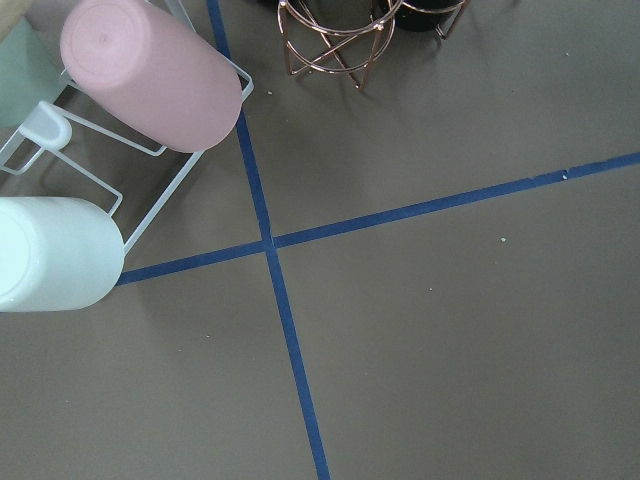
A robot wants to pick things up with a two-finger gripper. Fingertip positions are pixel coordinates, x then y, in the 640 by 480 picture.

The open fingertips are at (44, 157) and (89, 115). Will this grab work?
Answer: Yes

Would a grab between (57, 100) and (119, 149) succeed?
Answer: Yes

